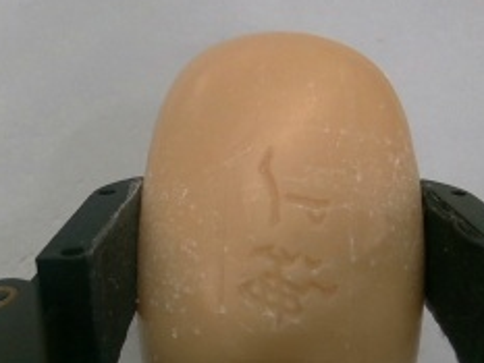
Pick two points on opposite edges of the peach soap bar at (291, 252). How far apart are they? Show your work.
Real span ≈ 5.8 cm
Edge pixels: (140, 252), (420, 252)
Span in pixels = 420 − 140 = 280 px
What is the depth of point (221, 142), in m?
0.088
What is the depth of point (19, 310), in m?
0.069
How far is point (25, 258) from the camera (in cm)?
13.3
